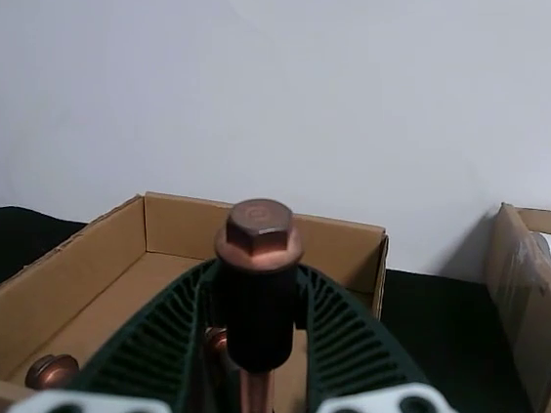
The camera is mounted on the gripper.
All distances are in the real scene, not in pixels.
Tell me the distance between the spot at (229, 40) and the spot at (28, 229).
19.4 cm.
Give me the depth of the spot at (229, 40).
26.7 cm.
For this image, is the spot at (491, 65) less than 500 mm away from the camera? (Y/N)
Y.
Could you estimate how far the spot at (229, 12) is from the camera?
26.1 cm.
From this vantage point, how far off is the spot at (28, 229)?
31.7 cm.
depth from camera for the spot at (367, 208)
28.3 cm.
